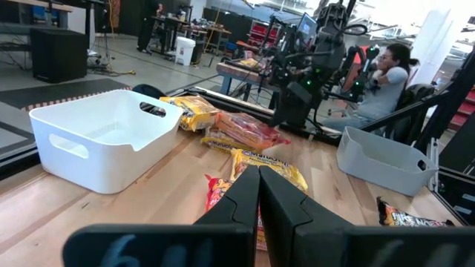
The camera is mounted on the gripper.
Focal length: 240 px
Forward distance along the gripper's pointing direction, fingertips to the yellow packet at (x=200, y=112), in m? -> 0.414 m.
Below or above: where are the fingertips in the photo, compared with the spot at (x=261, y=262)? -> Above.
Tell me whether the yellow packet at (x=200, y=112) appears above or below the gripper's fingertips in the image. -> Above.
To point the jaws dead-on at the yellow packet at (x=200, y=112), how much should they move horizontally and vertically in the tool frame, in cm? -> 9.5 cm left; 7.6 cm down.
